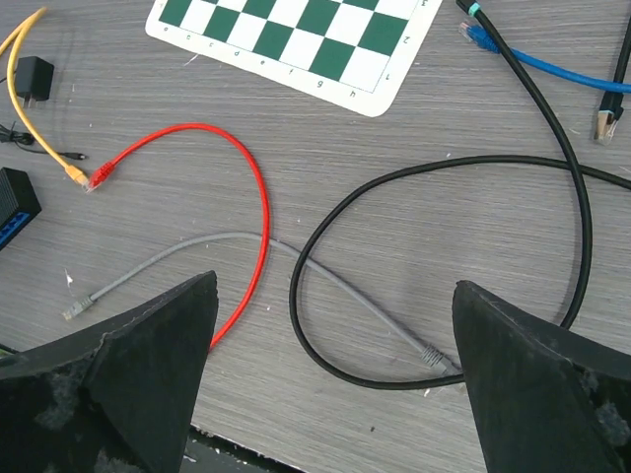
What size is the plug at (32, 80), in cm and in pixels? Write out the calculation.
Real size ~ 6.1 cm
Edges: (29, 103), (37, 56)
Size in the image = sqrt((37 - 29)**2 + (103 - 56)**2) = 48 px
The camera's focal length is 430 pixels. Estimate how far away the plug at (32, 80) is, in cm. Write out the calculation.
Depth = focal length * real size / size in the image = 430 * 6.1 / 48 = 54.6 cm
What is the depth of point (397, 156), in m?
0.375
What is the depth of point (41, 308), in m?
0.507
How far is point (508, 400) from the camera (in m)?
0.099
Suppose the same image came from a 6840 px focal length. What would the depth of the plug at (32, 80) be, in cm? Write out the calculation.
Depth = focal length * real size / size in the image = 6840 * 6.1 / 48 = 869.2 cm
